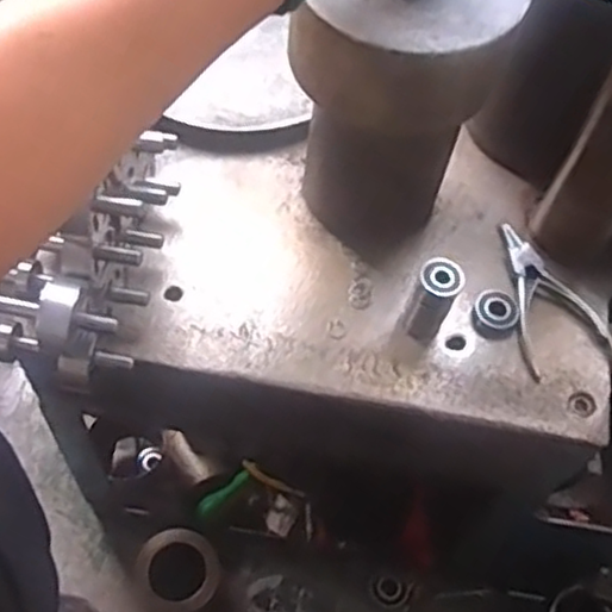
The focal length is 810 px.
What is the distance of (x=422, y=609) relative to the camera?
0.936m

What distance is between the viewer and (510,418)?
1.994 ft

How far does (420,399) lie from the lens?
0.610m

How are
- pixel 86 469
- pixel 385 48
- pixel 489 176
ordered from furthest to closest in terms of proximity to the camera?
pixel 86 469, pixel 489 176, pixel 385 48

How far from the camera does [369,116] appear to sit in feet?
1.771

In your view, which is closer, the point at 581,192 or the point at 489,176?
the point at 581,192

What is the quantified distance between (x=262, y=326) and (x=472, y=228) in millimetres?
202

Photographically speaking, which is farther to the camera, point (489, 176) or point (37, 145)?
point (489, 176)

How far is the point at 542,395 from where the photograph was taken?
61.7 cm

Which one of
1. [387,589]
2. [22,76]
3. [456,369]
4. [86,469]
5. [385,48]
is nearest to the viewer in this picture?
[22,76]

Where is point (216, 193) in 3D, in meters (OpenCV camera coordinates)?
(-0.077, -0.096, 0.695)

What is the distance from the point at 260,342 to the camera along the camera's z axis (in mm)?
622

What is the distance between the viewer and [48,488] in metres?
0.985

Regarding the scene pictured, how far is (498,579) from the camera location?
37.56 inches

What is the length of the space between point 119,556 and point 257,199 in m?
0.502

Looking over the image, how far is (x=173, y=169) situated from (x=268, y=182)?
3.25 inches

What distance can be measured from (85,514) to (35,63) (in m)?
0.765

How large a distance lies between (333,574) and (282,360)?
44.1 centimetres

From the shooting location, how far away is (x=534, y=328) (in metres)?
0.644

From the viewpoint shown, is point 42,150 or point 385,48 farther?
point 385,48

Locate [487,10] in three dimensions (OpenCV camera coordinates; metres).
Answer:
(0.110, -0.179, 0.507)

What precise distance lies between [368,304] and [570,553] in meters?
0.488

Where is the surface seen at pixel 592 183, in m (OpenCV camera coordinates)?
(0.217, -0.092, 0.630)
